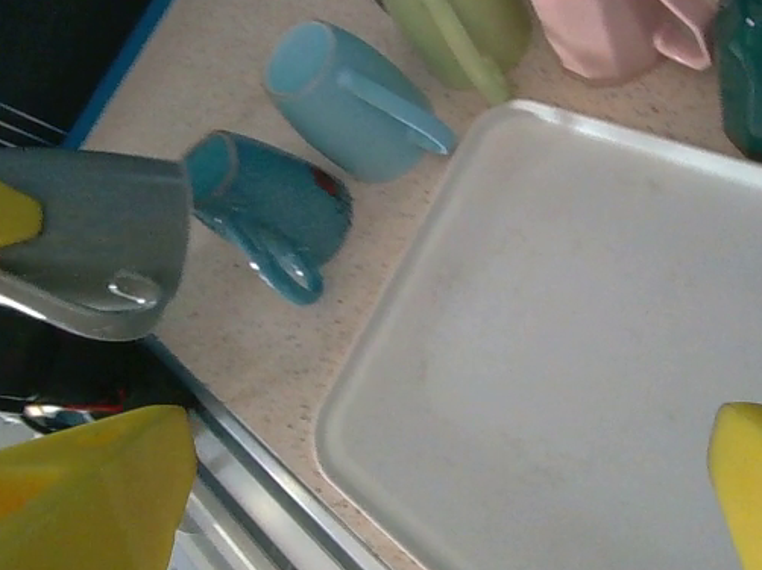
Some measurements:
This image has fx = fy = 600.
1. Sweeping the light blue mug @ (342, 94) away from the pink mug @ (615, 11) means moving it which way in the image, right or left? Format: JSON
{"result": "left"}
2. Which half of the photo would a careless crop have to discard to lose the pink mug @ (615, 11), right or left? Format: JSON
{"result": "right"}
3. From the camera's view, if a tape measure were pulled out from the light blue mug @ (342, 94) to reach the gripper, which way would it extend, left or right? Format: JSON
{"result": "right"}
